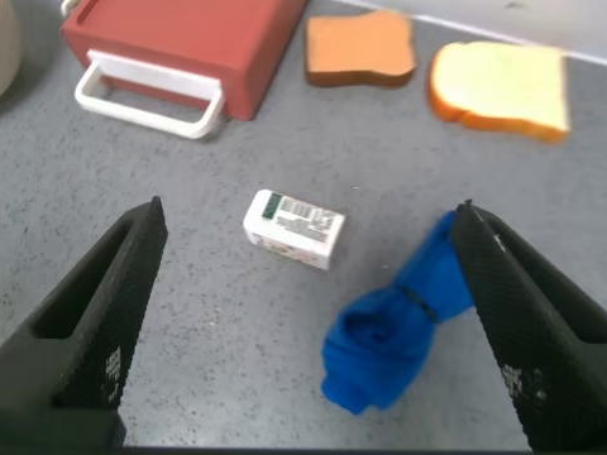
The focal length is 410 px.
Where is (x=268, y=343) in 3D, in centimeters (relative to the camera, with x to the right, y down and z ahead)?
(-3.0, 9.8, 34.8)

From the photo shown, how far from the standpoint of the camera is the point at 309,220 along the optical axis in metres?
0.34

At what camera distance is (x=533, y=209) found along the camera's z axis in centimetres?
39.5

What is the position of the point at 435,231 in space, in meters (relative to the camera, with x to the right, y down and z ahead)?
(0.107, 0.004, 0.340)

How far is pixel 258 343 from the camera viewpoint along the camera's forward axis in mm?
347

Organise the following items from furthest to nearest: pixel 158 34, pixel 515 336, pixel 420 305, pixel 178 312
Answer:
1. pixel 158 34
2. pixel 178 312
3. pixel 420 305
4. pixel 515 336

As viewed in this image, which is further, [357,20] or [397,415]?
[357,20]

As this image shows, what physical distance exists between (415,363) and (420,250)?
3.49 inches

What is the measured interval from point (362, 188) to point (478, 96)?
15.1 cm

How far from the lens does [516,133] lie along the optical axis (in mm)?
428

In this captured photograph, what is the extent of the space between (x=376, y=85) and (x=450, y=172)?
12.4 centimetres

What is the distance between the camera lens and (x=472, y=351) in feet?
1.13

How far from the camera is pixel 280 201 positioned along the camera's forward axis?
353 millimetres

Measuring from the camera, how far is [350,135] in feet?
1.41

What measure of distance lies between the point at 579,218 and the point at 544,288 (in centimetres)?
36.3

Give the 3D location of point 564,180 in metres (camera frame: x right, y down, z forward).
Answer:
(0.249, -0.045, 0.407)

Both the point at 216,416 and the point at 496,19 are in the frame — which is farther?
the point at 496,19

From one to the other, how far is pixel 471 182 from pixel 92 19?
405 millimetres

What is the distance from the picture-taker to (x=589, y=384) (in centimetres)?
6.9

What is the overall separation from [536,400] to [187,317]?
0.31 meters

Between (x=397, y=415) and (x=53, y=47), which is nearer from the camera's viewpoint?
(x=397, y=415)

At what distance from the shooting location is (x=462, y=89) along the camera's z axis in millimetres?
425

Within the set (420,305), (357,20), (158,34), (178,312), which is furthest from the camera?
(357,20)
